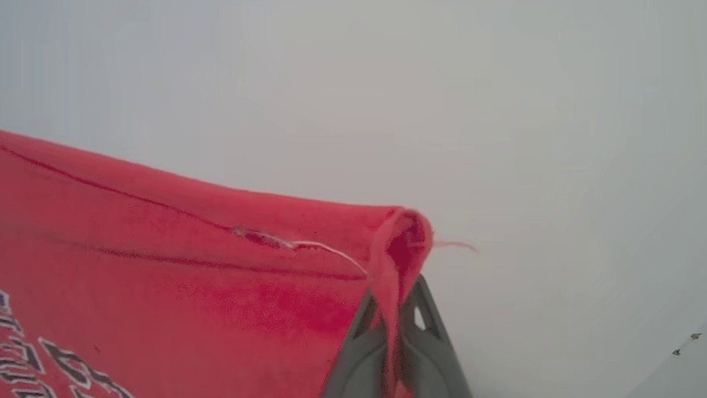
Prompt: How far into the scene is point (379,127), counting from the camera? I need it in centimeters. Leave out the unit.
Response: 39.3

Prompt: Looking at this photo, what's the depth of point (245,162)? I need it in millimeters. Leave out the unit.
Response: 484

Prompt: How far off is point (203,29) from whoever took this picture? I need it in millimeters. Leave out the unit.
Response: 409

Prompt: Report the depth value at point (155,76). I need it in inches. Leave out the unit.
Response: 18.1

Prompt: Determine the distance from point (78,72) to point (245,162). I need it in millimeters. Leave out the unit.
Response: 235

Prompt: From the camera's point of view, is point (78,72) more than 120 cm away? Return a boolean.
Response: False

